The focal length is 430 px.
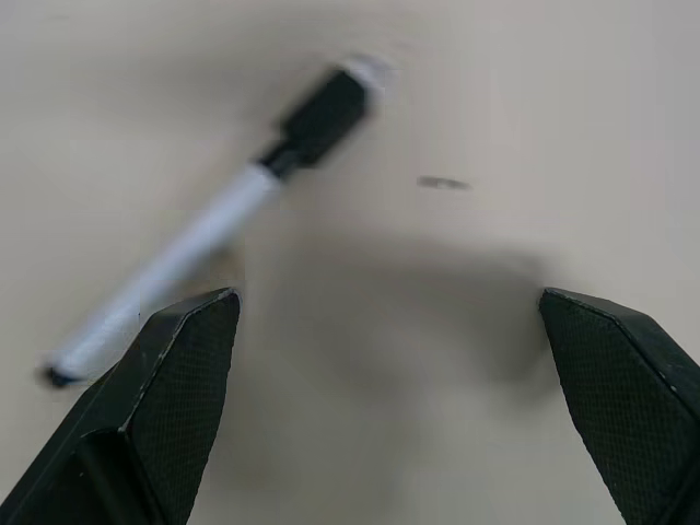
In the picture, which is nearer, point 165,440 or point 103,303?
point 165,440

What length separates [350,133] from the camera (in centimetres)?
11.3

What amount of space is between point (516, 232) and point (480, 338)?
1.12 inches

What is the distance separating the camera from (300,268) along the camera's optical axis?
4.20 inches

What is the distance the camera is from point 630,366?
6.8 centimetres

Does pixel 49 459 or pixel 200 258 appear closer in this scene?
pixel 49 459

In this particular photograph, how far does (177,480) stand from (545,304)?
84 mm

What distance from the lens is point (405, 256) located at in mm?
107

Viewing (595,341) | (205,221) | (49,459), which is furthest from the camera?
(205,221)

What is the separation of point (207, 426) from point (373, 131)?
8.0 centimetres

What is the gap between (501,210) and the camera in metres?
0.11

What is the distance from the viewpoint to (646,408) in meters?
0.06

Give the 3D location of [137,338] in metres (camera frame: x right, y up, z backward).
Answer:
(-0.034, -0.012, -0.069)

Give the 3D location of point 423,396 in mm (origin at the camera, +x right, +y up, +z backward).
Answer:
(17, -30, -99)

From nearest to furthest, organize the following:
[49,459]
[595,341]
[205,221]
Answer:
1. [49,459]
2. [595,341]
3. [205,221]

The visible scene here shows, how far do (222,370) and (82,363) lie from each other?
0.112 ft

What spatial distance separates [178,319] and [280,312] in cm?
3.4

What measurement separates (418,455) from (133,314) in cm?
7.2

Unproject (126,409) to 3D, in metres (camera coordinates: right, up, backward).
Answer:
(-0.030, -0.020, -0.057)

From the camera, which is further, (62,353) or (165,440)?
(62,353)

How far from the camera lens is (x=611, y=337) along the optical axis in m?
0.07

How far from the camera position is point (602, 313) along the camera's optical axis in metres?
0.08

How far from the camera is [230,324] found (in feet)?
0.32
